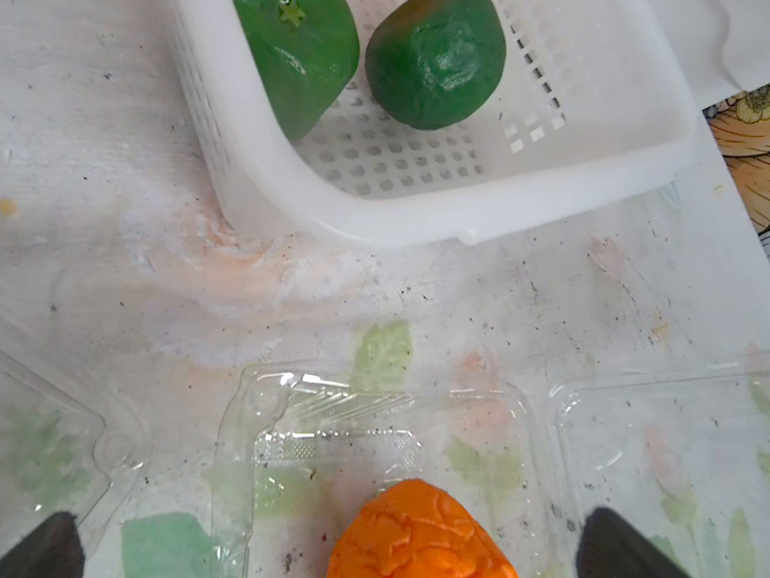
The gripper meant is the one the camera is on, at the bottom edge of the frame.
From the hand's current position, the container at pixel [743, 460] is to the right.
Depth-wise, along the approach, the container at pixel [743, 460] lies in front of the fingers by twenty centimetres.
